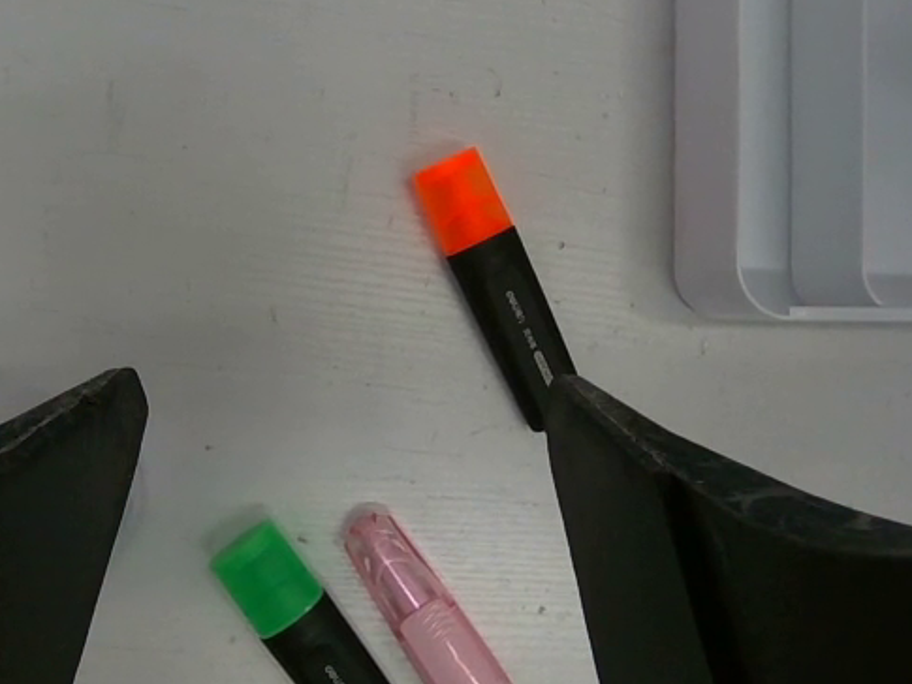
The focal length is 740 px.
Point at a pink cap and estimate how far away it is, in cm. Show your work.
Location: (467, 681)
Endpoints: (395, 633), (452, 597)
Span in pixels = sqrt((452 - 395)^2 + (633 - 597)^2) = 67 px
True span: about 2.4 cm
Depth = focal length * true span / span in pixels = 740 * 2.4 / 67 = 26.5 cm
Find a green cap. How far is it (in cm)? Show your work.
Location: (258, 568)
Endpoints: (237, 540), (297, 620)
Span in pixels = sqrt((297 - 237)^2 + (620 - 540)^2) = 100 px
True span: about 3.4 cm
Depth = focal length * true span / span in pixels = 740 * 3.4 / 100 = 25.2 cm
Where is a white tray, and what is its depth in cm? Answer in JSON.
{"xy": [830, 141], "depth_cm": 26.9}
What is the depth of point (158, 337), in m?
0.262
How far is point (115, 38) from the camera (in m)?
0.263
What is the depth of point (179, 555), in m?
0.261
